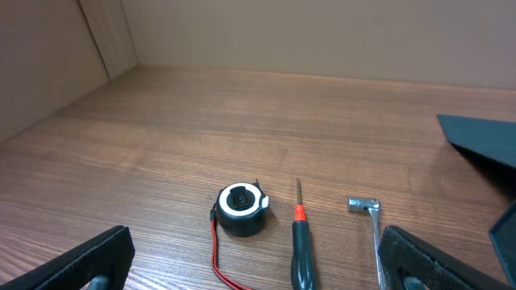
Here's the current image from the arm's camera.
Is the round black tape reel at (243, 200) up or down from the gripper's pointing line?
down
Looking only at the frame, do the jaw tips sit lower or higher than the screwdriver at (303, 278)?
higher
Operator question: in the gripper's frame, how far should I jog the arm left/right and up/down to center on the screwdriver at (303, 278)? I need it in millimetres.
38mm right and 126mm down
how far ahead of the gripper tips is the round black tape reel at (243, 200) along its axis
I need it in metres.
0.148m
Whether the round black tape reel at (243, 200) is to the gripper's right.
no
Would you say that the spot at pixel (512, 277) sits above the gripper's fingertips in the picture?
no
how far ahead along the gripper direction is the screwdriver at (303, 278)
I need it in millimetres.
78mm
